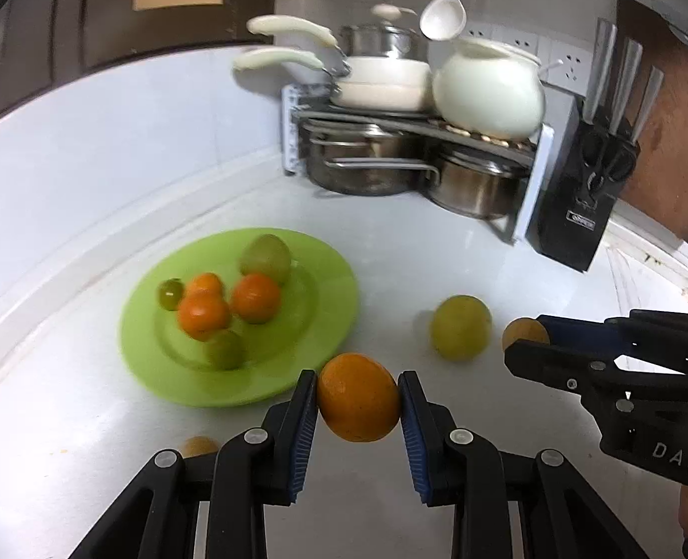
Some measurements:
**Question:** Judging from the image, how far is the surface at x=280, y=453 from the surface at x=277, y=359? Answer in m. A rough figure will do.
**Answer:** 0.15 m.

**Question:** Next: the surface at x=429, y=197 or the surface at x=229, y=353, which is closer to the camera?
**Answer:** The surface at x=229, y=353.

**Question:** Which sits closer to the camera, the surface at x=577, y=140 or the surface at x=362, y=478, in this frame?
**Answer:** The surface at x=362, y=478.

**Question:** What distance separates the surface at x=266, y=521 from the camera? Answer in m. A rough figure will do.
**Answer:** 0.13 m.

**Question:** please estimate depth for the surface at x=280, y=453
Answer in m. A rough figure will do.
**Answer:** 0.07 m.

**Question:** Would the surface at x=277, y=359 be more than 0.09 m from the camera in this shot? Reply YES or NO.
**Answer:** YES.

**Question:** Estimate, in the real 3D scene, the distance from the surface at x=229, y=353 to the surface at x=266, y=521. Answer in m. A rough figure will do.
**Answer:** 0.12 m.

